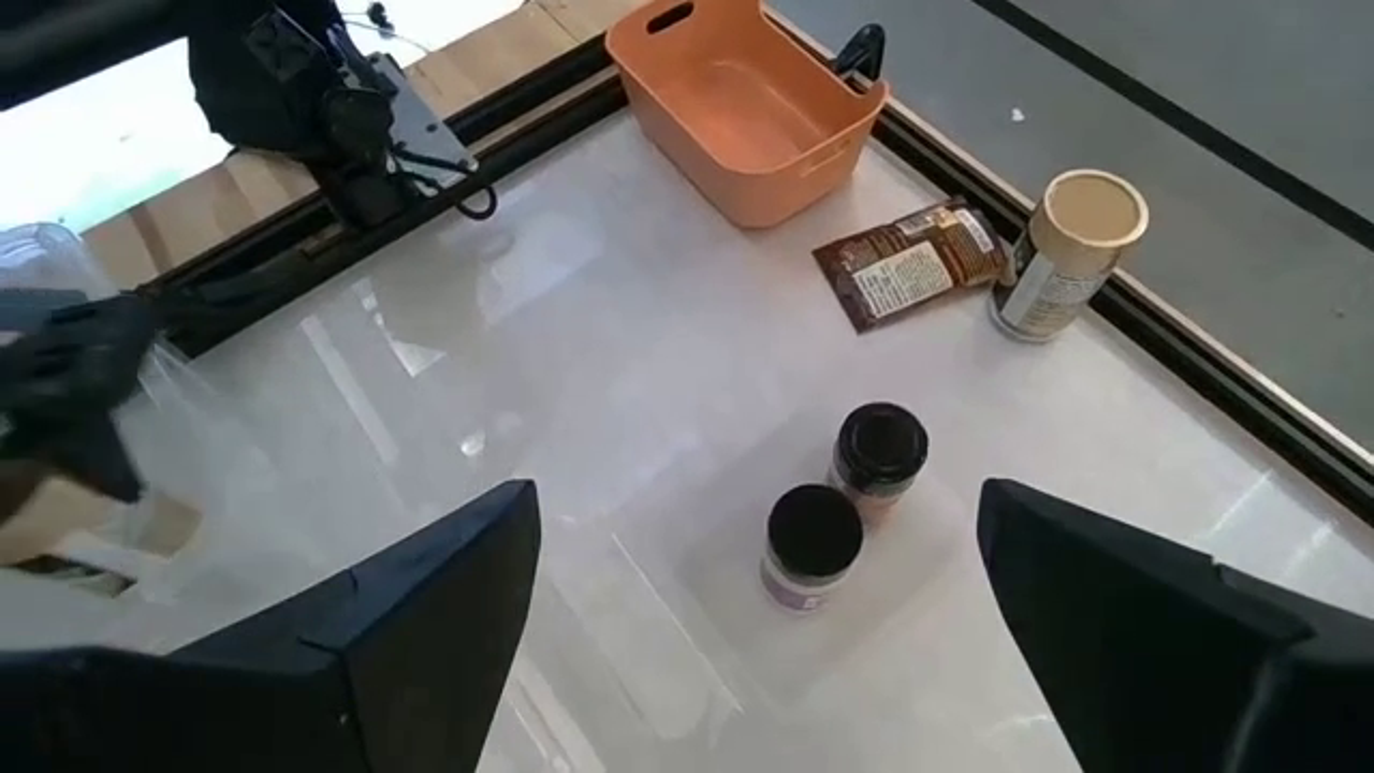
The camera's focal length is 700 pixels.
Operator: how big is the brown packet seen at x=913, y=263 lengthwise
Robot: It's about 12.3 cm long.
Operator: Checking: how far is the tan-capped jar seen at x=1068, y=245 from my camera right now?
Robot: Approximately 40.1 cm.
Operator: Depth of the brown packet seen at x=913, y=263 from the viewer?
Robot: Looks like 51.2 cm.
